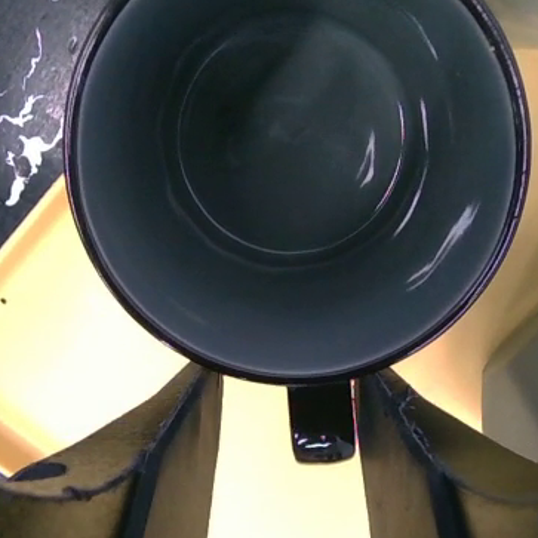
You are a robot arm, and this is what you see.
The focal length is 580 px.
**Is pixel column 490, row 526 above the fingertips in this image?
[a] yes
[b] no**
b

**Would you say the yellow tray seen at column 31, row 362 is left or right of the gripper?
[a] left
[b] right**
a

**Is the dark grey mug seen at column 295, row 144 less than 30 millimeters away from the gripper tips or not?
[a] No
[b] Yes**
a

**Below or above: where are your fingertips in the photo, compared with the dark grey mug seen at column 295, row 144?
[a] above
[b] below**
b

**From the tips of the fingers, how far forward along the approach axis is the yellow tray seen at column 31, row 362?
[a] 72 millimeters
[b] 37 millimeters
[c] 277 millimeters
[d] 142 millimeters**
b

